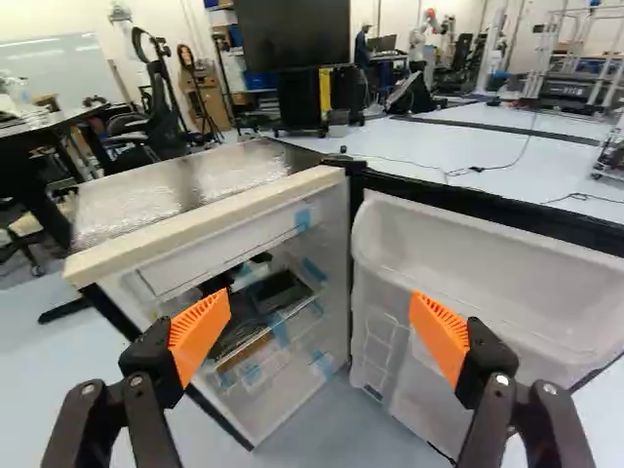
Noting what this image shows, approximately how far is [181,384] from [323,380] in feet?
2.840

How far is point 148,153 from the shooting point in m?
1.317

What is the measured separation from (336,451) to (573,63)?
273.84 inches

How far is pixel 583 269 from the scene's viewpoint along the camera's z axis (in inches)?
11.07

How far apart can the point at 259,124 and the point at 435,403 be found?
4907mm

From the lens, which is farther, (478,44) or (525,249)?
(478,44)

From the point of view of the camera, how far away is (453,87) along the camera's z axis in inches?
240.07

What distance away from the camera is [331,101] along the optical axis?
14.296ft

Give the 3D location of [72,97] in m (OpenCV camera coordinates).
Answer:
(-3.560, -2.087, 3.154)

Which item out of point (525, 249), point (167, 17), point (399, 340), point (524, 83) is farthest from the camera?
point (524, 83)

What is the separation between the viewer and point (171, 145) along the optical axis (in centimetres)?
147.3

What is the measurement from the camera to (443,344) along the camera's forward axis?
0.134 meters

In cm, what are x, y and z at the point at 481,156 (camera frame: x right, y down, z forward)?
(180.6, -99.9, 262.6)

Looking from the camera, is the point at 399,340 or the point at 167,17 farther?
the point at 167,17

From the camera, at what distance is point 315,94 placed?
3.613 m

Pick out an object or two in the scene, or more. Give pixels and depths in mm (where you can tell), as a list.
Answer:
- white-lined fridge door (478,282): 373 mm
- small fridge (211,239)

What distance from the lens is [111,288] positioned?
28.9 cm

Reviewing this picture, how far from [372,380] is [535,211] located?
637 mm
